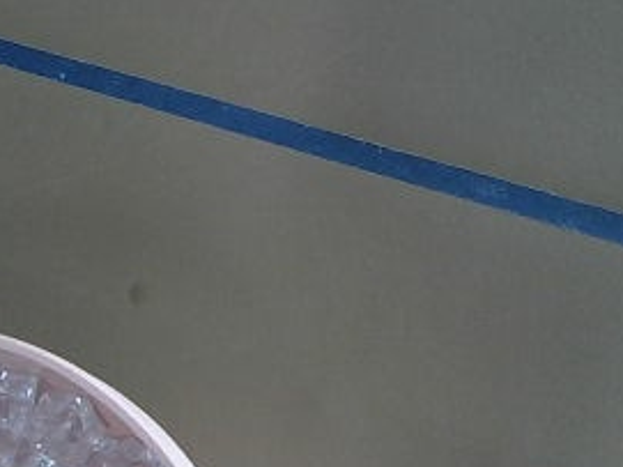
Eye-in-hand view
Q: Could you check if point (x=173, y=54) is closer to the camera than 0.72 meters?
A: yes
Q: From where this photo was taken, how far away is point (x=477, y=157) (m)? No need to be exact.
A: 0.38
Q: how far away is point (x=231, y=295) from the camera in this shot
[m] No need to be exact.
A: 0.39
Q: Point (x=157, y=224) — depth (m)? No need to be exact.
A: 0.39
Q: distance camera point (x=1, y=79)
[m] No need to be exact.
A: 0.41
Q: Distance of point (x=300, y=40) from the lens (m)? No need to be exact.
A: 0.39
Q: Estimate depth: point (x=495, y=334). [m] No need to be exact.
A: 0.37
